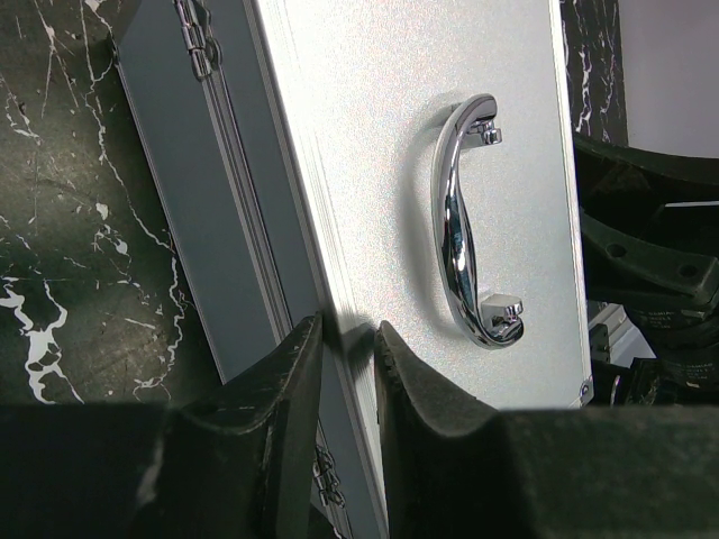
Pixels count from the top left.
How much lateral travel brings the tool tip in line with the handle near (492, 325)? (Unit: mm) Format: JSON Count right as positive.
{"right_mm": 57}

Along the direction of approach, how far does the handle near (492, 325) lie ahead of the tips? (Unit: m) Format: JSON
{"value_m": 0.014}

